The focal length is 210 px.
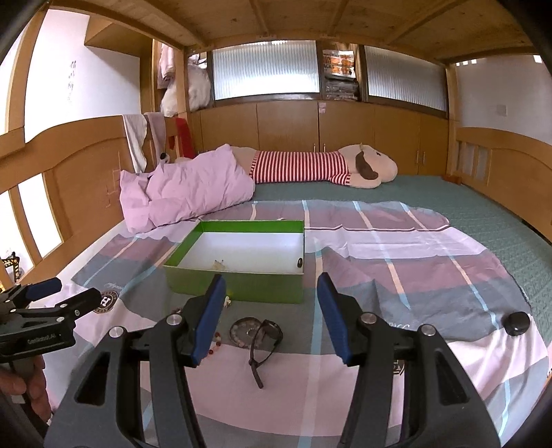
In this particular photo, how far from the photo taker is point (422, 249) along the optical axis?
0.47 meters

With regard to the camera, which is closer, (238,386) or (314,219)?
(238,386)

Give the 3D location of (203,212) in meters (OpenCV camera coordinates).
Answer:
(-0.258, -0.043, 0.751)

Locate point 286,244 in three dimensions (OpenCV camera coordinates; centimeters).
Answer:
(3.3, 5.1, 53.7)

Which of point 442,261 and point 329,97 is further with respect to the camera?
point 329,97

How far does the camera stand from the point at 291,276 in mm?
340

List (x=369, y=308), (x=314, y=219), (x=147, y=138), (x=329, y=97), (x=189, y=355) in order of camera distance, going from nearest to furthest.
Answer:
(x=189, y=355), (x=369, y=308), (x=314, y=219), (x=147, y=138), (x=329, y=97)

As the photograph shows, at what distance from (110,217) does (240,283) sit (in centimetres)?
64.4

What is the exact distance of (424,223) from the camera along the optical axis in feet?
1.96

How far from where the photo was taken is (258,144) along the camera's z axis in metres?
1.28

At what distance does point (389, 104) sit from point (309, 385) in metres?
1.54

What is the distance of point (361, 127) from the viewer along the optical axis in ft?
3.85

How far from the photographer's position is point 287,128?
1.23 m

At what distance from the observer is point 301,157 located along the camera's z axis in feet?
3.67

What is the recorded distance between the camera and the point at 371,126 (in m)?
1.16

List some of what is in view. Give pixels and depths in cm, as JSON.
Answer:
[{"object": "green box", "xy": [235, 288], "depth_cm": 36.8}, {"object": "striped plush toy", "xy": [321, 167], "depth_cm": 107.6}]

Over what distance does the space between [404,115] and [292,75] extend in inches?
31.26

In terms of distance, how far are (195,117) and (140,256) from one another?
42.14 inches
